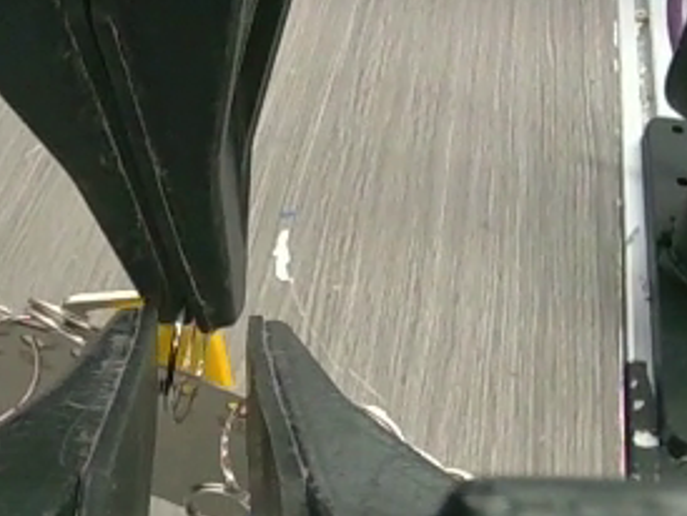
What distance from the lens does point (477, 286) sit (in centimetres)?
45.2

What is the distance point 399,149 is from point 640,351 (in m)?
0.156

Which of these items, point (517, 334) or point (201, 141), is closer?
point (201, 141)

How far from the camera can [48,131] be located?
0.382ft

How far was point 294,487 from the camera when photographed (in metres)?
0.082

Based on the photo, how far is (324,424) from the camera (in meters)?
0.099

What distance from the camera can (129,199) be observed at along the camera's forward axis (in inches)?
5.02

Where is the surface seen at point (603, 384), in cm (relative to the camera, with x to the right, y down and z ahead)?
(10.5, 5.1, 42.1)

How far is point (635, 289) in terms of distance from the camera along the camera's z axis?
18.09 inches

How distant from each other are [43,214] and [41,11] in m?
0.378

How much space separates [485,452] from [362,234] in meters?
0.123

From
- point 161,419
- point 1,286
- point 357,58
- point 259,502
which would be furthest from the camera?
point 357,58

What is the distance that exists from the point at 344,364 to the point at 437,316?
4.9cm

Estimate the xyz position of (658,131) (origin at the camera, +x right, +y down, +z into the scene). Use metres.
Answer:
(0.158, -0.065, 0.520)

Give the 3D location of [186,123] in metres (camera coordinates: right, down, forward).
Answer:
(-0.019, -0.016, 0.116)

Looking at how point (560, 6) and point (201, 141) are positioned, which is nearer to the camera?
point (201, 141)

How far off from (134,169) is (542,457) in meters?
0.303

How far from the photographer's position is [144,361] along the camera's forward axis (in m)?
0.124

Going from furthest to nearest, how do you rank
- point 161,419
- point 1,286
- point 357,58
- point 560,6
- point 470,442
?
point 560,6
point 357,58
point 1,286
point 470,442
point 161,419

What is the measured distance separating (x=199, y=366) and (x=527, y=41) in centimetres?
46.9

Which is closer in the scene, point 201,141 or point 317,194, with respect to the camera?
point 201,141

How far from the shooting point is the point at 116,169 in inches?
4.82

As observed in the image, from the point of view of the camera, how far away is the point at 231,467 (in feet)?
0.544
